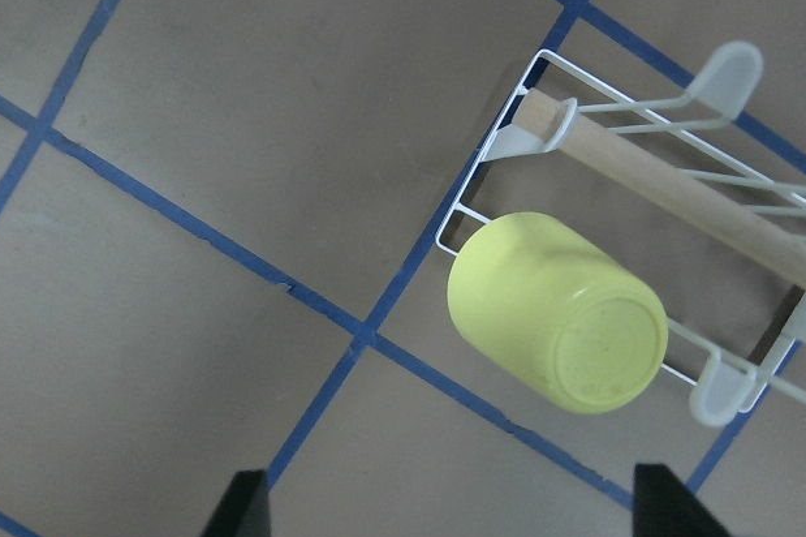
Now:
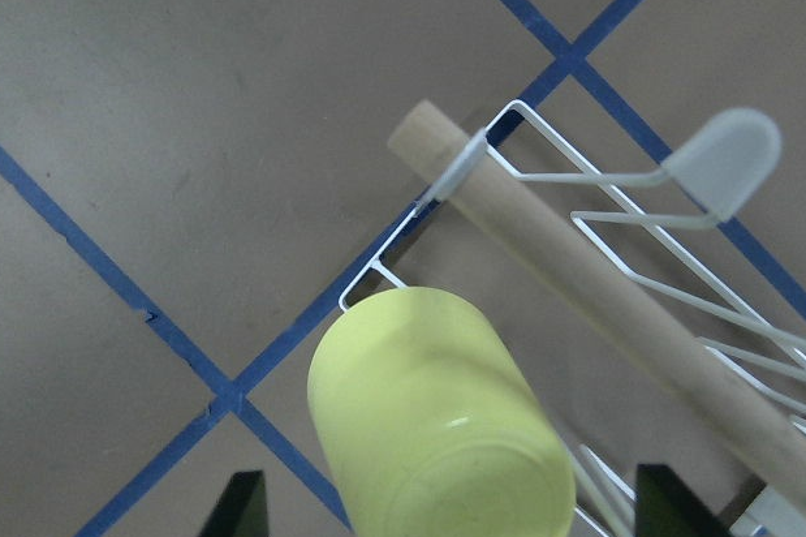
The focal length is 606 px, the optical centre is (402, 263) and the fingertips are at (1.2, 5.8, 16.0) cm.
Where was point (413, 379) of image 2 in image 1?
[544, 272]
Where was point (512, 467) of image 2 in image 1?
[626, 310]
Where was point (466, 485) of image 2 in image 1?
[599, 327]
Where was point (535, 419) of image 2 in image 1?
[634, 278]
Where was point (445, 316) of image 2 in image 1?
[544, 227]
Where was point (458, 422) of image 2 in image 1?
[586, 289]
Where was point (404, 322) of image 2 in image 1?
[517, 238]
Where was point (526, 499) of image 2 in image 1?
[638, 329]
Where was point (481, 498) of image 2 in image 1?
[609, 334]
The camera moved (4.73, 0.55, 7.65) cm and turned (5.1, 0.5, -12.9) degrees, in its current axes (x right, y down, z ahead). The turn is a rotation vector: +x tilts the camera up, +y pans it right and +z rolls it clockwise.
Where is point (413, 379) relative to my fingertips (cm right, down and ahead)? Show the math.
Same point in image 1: (544, 272)
Lens distortion: small
Without the rotation = (544, 272) rotated by (-5.1, -0.5, 12.9) degrees = (528, 357)
Parallax in x = 528 − 413 = 115 px
Pixels from centre = 528 − 402 = 126 px
Depth = (focal length × move right − pixels from centre × move ahead) / parallax = (606 × 4.73 − 126 × 7.65) / 115 = (2866.38 − 963.9) / 115 = 1902.48 / 115 = 16.5 cm
Right of the camera = (x − centre x) × depth / focal length = (413 − 402) × 16.5 / 606 = 0.3 cm
Down from the camera = (y − centre y) × depth / focal length = (379 − 263) × 16.5 / 606 = 3.2 cm
Offset = (right, down, depth) − fingertips = (0.3, 3.2, 16.5) − (1.2, 5.8, 16.0) = (-0.9, -2.6, 0.5) cm
Between the fingers? no
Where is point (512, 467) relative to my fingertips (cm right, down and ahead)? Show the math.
Same point in image 1: (626, 310)
Lens distortion: small
Without the rotation = (626, 310) rotated by (-5.1, -0.5, 12.9) degrees = (601, 413)
Parallax in x = 601 − 512 = 89 px
Pixels from centre = 601 − 402 = 199 px
Depth = (focal length × move right − pixels from centre × move ahead) / parallax = (606 × 4.73 − 199 × 7.65) / 89 = (2866.38 − 1522.35) / 89 = 1344.03 / 89 = 15.1 cm
Right of the camera = (x − centre x) × depth / focal length = (512 − 402) × 15.1 / 606 = 2.7 cm
Down from the camera = (y − centre y) × depth / focal length = (467 − 263) × 15.1 / 606 = 5.1 cm
Offset = (right, down, depth) − fingertips = (2.7, 5.1, 15.1) − (1.2, 5.8, 16.0) = (1.5, -0.7, -0.9) cm
Between the fingers? yes
